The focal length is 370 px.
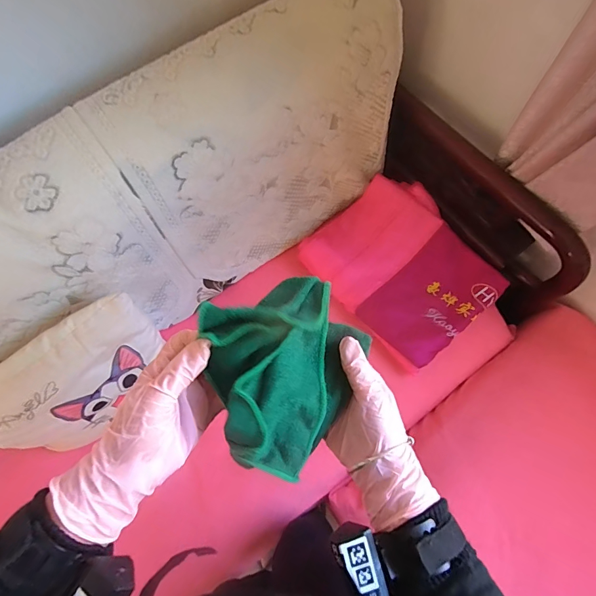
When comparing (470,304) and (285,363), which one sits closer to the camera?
(285,363)

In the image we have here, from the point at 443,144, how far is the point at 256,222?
0.507 meters

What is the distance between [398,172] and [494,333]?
49.0cm

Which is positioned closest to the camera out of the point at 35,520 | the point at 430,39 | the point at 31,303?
the point at 35,520

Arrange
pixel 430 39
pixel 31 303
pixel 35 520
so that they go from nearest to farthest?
pixel 35 520 < pixel 31 303 < pixel 430 39

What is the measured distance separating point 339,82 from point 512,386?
30.68 inches

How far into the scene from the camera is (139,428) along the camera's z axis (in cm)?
28.0

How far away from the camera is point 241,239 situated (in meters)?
0.835

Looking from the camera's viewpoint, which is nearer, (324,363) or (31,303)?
(324,363)

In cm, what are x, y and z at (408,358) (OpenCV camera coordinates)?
(25.0, 13.6, 84.4)

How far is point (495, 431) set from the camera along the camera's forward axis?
854 millimetres

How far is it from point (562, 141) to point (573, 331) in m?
0.479

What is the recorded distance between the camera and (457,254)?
868mm

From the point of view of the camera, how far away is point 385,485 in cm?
32.9

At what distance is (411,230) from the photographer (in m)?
0.887

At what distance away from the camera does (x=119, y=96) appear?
568 millimetres

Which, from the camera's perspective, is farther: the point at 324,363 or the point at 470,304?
the point at 470,304

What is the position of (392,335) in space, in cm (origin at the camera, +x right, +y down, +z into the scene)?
(22.0, 8.6, 86.5)

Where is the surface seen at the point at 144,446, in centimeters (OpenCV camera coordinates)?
(-11.6, 11.2, 28.3)

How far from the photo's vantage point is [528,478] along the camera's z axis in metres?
0.809

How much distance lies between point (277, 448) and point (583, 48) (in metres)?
0.713

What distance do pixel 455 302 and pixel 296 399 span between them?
2.154ft

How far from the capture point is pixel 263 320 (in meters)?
0.288
